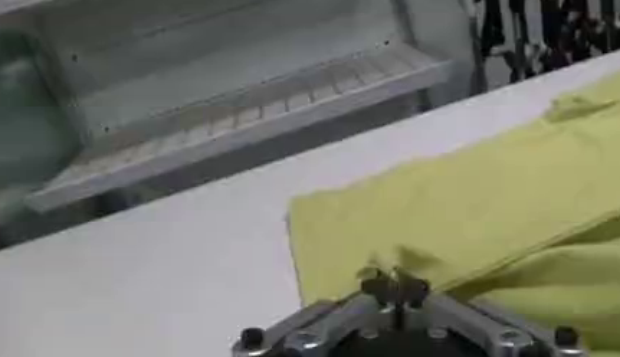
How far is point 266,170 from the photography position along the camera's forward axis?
1.786ft

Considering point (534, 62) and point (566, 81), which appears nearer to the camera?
point (566, 81)

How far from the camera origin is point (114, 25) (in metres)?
1.252

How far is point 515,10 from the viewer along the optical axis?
41.35 inches

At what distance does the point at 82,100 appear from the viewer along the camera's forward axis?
131.0 centimetres

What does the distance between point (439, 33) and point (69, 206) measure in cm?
93.0

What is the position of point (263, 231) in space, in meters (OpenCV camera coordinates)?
(-0.038, 0.044, 0.412)

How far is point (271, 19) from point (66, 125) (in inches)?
23.43

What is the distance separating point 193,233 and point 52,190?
69.8 cm

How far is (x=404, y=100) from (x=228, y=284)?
1.020 meters

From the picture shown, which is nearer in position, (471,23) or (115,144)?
(471,23)

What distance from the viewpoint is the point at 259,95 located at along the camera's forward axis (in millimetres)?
1212

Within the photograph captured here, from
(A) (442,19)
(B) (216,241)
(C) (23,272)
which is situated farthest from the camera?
(A) (442,19)

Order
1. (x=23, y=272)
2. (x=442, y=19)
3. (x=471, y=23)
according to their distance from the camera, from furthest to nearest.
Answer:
(x=442, y=19)
(x=471, y=23)
(x=23, y=272)

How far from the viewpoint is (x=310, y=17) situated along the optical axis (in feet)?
4.202

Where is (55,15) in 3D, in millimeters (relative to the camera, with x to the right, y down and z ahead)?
(-622, -403, 1235)

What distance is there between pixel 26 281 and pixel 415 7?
97.4 centimetres

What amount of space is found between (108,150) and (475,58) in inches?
34.29

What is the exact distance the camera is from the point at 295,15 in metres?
1.275

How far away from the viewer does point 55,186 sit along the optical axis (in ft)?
3.428

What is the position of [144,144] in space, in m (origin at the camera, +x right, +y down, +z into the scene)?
(-0.371, -0.078, 1.126)

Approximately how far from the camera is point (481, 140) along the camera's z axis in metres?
0.439
